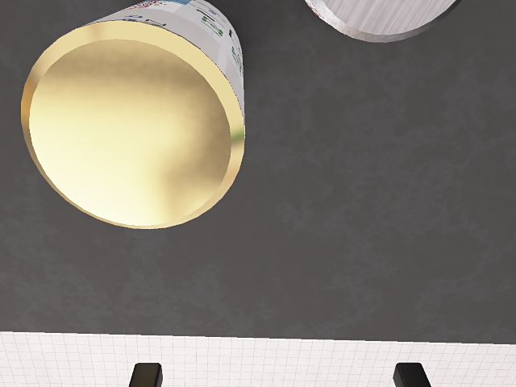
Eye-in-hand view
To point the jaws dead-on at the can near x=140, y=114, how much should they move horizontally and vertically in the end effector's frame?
39 millimetres left, then 72 millimetres up
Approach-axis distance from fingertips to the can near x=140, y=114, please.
28 millimetres
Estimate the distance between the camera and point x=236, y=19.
223 millimetres
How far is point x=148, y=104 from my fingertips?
88 millimetres
